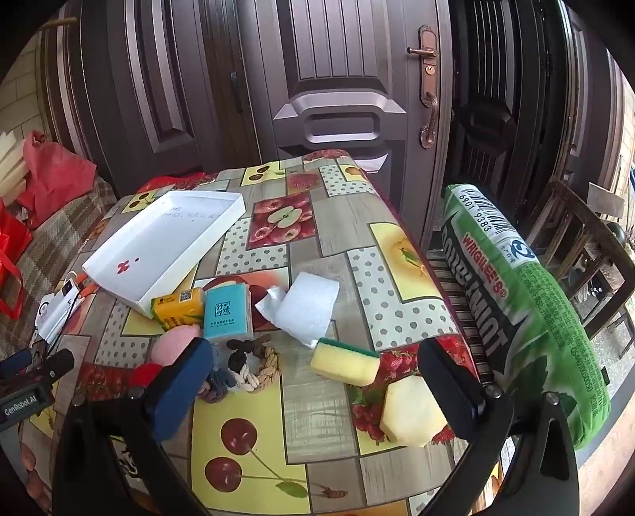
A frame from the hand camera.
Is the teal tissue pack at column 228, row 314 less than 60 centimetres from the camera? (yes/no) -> Yes
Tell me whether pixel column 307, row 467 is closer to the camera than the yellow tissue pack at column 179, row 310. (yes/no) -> Yes
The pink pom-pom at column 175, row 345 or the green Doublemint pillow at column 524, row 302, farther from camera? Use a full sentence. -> Comparing the pink pom-pom at column 175, row 345 with the green Doublemint pillow at column 524, row 302, the object at greater depth is the green Doublemint pillow.
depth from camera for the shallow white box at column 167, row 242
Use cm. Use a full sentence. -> Looking through the camera, the shallow white box at column 167, row 242 is about 42.5 centimetres away.
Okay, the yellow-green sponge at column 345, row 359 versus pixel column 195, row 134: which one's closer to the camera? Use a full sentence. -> In this photo, of the yellow-green sponge at column 345, row 359 and pixel column 195, row 134, the one closer to the camera is the yellow-green sponge at column 345, row 359.
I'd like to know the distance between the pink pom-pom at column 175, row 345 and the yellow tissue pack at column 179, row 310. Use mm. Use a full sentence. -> Taking depth into account, the pink pom-pom at column 175, row 345 and the yellow tissue pack at column 179, row 310 are 49 millimetres apart.
